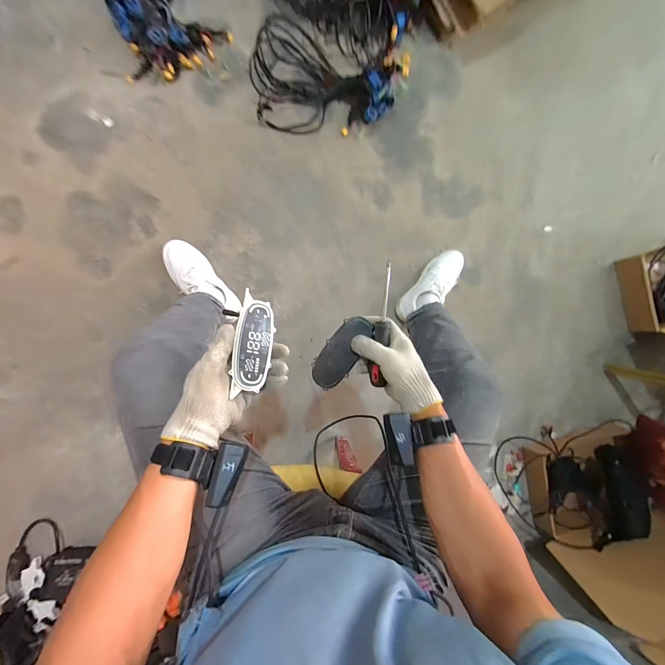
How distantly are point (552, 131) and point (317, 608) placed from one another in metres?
1.341

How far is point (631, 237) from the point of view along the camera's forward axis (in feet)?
2.890

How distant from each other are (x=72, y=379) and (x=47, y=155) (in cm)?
59.6

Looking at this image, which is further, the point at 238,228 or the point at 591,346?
the point at 591,346

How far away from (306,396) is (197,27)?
1046 mm

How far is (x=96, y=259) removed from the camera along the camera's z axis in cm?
81.4

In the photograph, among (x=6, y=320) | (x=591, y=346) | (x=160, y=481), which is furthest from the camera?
(x=591, y=346)

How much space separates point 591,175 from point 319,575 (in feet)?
4.203

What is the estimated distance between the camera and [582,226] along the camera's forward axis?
969mm

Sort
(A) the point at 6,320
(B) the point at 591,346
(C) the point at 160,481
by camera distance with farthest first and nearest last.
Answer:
(B) the point at 591,346 → (A) the point at 6,320 → (C) the point at 160,481

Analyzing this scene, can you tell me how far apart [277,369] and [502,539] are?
0.342m

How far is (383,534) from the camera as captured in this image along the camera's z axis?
435 mm

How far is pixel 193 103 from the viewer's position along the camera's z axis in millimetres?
835

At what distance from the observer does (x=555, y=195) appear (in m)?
1.006

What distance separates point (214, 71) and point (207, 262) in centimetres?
53.6

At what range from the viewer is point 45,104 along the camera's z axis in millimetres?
793

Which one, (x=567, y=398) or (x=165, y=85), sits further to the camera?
(x=567, y=398)

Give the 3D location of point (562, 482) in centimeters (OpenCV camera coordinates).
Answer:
(74.8, 48.7, 98.1)

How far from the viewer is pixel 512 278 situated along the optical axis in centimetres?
93.0

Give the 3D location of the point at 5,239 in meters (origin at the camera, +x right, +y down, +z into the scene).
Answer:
(-0.846, -0.243, 0.786)

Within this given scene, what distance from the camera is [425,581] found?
39.3 cm

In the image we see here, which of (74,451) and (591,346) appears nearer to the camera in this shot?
(74,451)

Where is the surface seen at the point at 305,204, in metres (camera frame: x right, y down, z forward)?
(-0.077, -0.370, 0.871)
